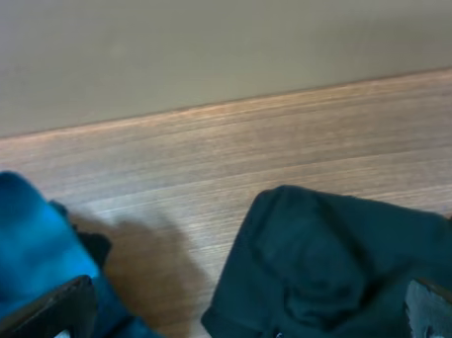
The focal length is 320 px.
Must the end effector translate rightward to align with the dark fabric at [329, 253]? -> Yep.
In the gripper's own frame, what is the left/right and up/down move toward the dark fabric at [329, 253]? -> 7cm right / 11cm down.
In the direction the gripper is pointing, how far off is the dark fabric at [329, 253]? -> 15cm.
